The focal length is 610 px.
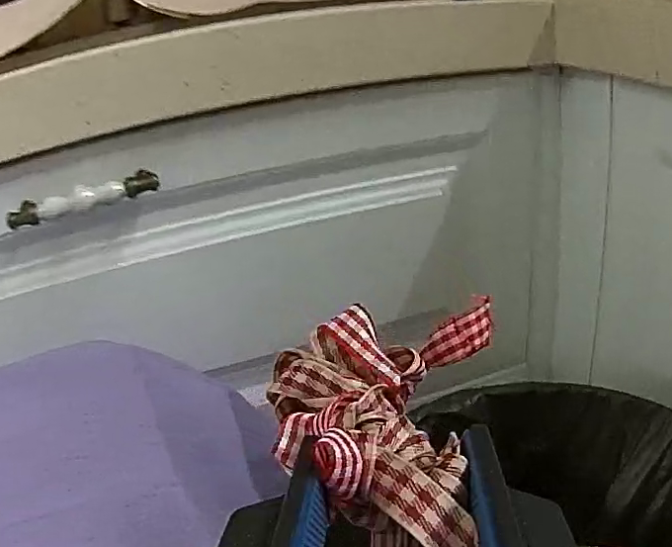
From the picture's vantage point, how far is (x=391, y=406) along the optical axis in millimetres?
124

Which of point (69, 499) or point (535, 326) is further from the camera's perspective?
point (535, 326)

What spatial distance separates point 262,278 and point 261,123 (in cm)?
12.9

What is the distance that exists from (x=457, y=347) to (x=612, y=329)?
0.452 metres

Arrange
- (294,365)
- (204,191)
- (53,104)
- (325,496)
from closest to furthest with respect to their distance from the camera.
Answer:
(325,496) < (294,365) < (53,104) < (204,191)

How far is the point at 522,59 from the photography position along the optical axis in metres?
0.468

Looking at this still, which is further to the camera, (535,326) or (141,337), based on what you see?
(535,326)

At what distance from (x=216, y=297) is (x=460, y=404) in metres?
0.218

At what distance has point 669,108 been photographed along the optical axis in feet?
1.280

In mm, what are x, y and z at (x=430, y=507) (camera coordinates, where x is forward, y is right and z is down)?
(99, 16, 41)

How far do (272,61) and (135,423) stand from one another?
0.262 m

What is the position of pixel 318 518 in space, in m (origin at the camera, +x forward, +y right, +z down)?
(0.099, -0.004, 0.042)

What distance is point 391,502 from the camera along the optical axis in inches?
4.05

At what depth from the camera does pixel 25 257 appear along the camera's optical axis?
43.0cm

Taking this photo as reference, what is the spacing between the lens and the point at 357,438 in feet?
0.370

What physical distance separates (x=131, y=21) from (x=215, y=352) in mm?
286

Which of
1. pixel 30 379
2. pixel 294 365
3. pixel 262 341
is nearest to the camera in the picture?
pixel 294 365

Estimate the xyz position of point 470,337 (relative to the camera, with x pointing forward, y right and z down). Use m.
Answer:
(0.142, 0.032, 0.015)

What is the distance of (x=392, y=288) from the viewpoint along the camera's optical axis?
54.2 centimetres

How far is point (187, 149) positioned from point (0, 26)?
0.714ft

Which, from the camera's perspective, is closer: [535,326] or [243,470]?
[243,470]

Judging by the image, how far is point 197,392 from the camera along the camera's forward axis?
395mm

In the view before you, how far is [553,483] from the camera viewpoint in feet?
1.261
